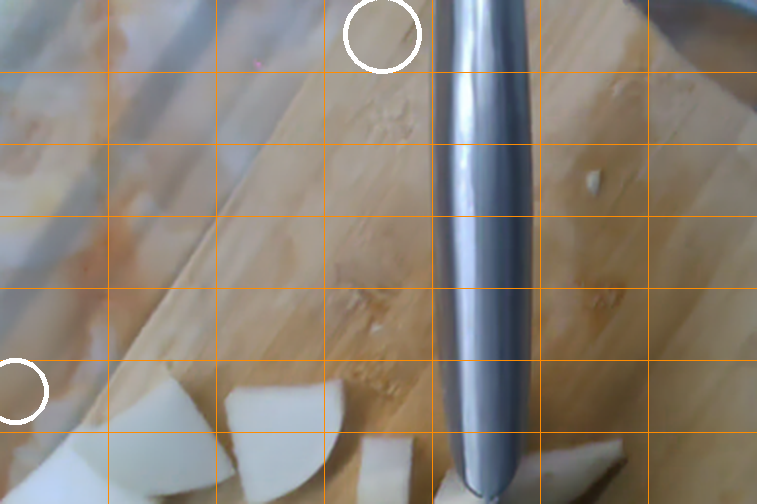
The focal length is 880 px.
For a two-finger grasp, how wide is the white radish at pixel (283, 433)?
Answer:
roughly 3.1 centimetres
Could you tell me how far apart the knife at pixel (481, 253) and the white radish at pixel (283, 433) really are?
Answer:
roughly 14.4 centimetres
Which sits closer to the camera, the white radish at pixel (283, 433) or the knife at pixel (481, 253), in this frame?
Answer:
the knife
